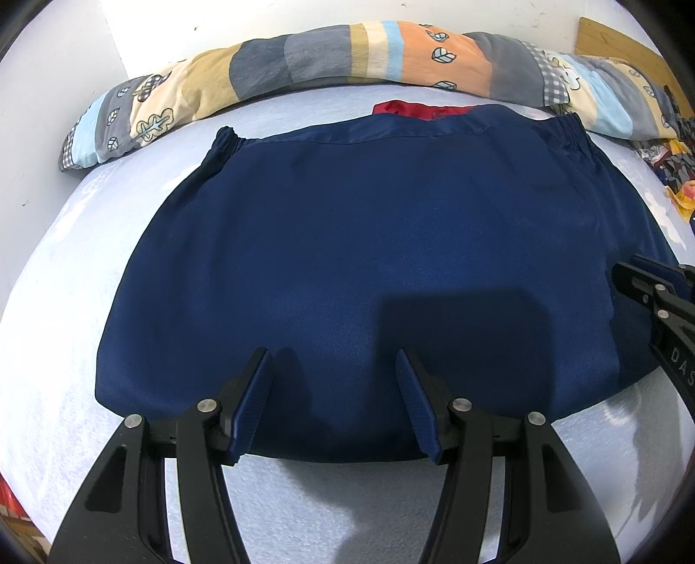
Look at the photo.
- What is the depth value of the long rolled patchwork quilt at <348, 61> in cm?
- 32.9 centimetres.
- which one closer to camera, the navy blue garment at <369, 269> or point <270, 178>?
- The navy blue garment at <369, 269>.
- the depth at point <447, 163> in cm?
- 16.9 centimetres.
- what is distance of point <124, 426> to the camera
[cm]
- 5.6 centimetres.
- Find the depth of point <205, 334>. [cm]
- 13.1 centimetres.
